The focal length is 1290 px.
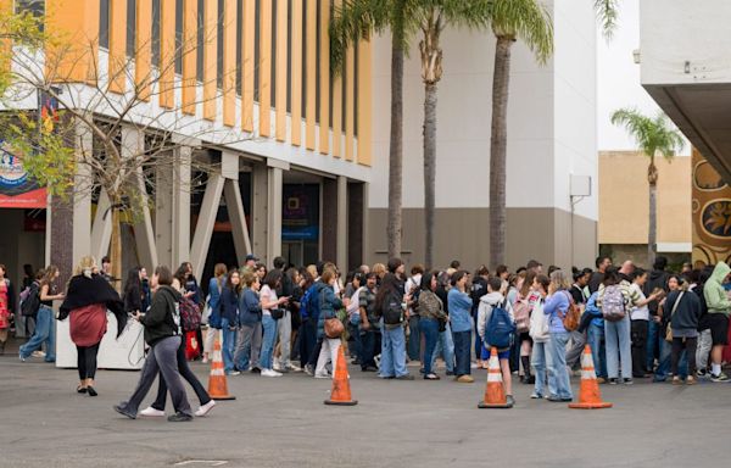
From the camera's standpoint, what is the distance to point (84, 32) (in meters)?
25.5

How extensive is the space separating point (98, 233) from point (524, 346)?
11.1 m

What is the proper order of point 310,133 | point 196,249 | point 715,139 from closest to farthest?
point 715,139 < point 196,249 < point 310,133

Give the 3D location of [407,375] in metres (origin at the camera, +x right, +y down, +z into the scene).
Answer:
(0.69, 2.34, 21.28)

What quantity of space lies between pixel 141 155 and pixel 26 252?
13.5 meters

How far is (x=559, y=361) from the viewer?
17.4m

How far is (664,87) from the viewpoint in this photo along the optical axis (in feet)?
63.7

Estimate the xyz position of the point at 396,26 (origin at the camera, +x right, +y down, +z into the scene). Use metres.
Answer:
(0.88, -5.86, 36.47)

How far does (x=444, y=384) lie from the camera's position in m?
20.3

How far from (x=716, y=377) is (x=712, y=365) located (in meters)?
0.33

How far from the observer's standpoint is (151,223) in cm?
3014

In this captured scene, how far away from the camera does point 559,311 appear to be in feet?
56.7

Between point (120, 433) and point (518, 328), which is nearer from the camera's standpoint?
point (120, 433)

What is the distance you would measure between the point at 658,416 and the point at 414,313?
7746 millimetres

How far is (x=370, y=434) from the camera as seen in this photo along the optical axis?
1351 cm

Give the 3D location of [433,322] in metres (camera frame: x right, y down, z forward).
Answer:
(1.10, 1.44, 21.06)

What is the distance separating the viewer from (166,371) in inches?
564

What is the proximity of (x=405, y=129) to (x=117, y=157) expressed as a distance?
2330cm

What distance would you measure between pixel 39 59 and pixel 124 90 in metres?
1.88

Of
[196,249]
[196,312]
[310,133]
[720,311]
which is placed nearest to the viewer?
[196,312]

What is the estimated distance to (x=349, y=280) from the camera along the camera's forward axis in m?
25.0

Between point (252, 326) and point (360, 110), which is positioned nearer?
point (252, 326)

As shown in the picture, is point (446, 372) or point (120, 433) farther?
point (446, 372)
